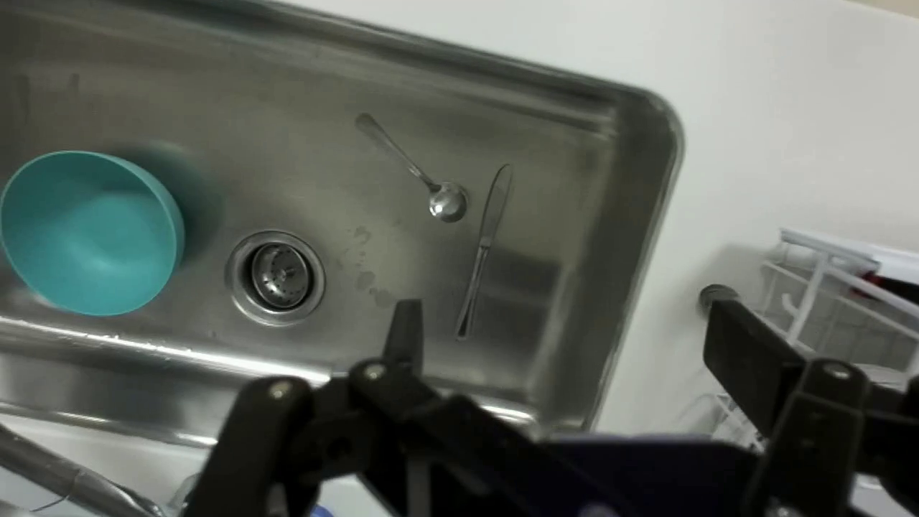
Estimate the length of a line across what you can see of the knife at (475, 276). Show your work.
Actual span ~ 22.0 cm
Opposite edges: (458, 339), (506, 164)
Apparent span = sqrt((506 - 458)**2 + (339 - 164)**2) = 181 px
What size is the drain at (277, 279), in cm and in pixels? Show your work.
Actual span ~ 11.5 cm
Opposite edges: (231, 256), (319, 300)
Apparent span = sqrt((319 - 231)**2 + (300 - 256)**2) = 98 px
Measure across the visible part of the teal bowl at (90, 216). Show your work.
Actual span ~ 17.4 cm
Opposite edges: (92, 152), (92, 314)
Apparent span = 314 - 152 = 162 px
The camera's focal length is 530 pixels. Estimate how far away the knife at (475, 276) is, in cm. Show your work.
Depth = focal length * actual span / apparent span = 530 * 22.0 / 181 = 64.4 cm
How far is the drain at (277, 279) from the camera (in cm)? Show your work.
Depth = focal length * actual span / apparent span = 530 * 11.5 / 98 = 62.2 cm
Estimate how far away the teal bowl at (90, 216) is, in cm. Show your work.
Depth = focal length * actual span / apparent span = 530 * 17.4 / 162 = 56.9 cm
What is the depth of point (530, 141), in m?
0.58
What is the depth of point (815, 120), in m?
0.45
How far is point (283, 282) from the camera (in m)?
0.64
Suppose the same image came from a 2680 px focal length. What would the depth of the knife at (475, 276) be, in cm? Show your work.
Depth = focal length * actual span / apparent span = 2680 * 22.0 / 181 = 325.7 cm
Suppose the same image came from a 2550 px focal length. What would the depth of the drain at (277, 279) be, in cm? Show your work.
Depth = focal length * actual span / apparent span = 2550 * 11.5 / 98 = 299.2 cm
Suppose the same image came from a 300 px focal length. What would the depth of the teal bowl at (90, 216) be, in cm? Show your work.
Depth = focal length * actual span / apparent span = 300 * 17.4 / 162 = 32.2 cm
